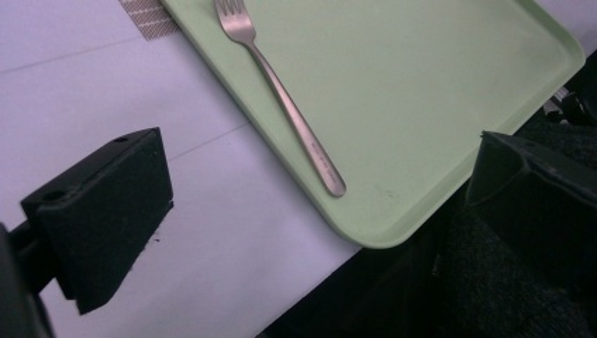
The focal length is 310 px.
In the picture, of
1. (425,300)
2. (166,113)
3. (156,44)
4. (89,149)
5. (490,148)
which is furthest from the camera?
(425,300)

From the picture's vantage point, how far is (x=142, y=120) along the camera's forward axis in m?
0.18

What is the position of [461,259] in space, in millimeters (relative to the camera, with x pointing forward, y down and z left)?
(234, 71, -127)

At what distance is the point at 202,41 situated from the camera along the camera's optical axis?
213mm

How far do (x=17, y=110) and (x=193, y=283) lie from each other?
13.4cm

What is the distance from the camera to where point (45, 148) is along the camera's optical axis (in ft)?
0.52

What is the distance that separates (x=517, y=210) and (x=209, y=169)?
0.15 meters

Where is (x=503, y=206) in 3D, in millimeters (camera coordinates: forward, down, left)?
(74, 9, -50)

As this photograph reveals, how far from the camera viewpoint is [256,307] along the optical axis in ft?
0.51

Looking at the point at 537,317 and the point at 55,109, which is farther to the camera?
the point at 537,317

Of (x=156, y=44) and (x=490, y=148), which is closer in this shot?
(x=490, y=148)

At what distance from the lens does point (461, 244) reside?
0.24 meters

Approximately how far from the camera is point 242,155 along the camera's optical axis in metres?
0.19

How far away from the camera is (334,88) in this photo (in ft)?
0.74

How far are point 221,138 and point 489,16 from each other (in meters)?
0.33

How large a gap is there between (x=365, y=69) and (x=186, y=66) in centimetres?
13.5

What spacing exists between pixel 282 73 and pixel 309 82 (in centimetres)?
2.0

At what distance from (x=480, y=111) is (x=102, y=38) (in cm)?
29.5

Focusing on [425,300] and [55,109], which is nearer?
[55,109]

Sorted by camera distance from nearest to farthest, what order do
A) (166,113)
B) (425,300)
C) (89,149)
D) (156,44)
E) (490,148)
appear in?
(490,148)
(89,149)
(166,113)
(156,44)
(425,300)

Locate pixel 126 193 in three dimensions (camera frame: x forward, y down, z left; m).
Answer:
(0.070, 0.006, 0.039)

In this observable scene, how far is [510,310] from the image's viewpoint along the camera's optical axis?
20.0 cm

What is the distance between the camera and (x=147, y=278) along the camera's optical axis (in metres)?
0.15
